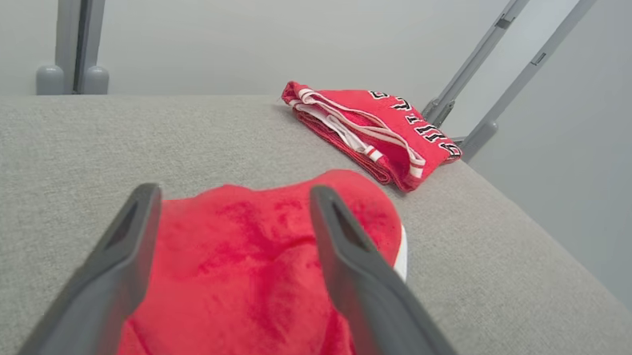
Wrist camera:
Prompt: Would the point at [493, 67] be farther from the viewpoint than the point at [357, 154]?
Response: yes

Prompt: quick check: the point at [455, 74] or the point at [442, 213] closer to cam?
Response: the point at [442, 213]

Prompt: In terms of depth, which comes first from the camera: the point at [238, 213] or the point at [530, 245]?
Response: the point at [238, 213]

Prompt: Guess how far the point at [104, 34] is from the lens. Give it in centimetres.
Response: 56.1 centimeters

